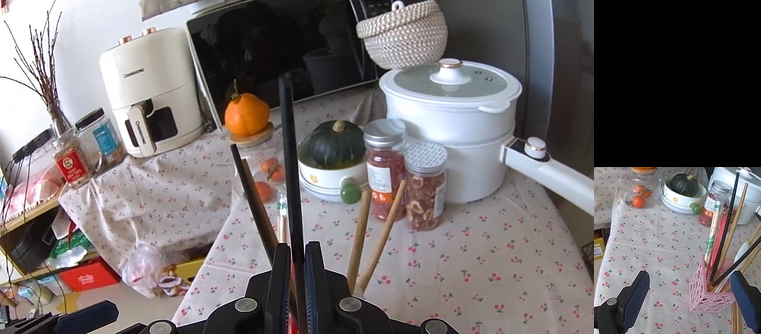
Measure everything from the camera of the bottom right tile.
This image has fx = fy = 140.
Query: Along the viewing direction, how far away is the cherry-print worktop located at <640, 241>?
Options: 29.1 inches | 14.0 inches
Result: 14.0 inches
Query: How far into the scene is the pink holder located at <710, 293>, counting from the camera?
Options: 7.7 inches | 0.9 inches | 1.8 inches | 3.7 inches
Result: 7.7 inches
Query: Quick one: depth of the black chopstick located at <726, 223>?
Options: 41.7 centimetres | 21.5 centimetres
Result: 21.5 centimetres
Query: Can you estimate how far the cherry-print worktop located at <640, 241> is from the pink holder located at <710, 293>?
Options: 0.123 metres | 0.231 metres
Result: 0.231 metres
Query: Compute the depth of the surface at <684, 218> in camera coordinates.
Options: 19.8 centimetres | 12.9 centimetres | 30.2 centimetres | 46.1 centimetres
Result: 46.1 centimetres
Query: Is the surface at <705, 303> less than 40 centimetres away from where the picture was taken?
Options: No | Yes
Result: Yes
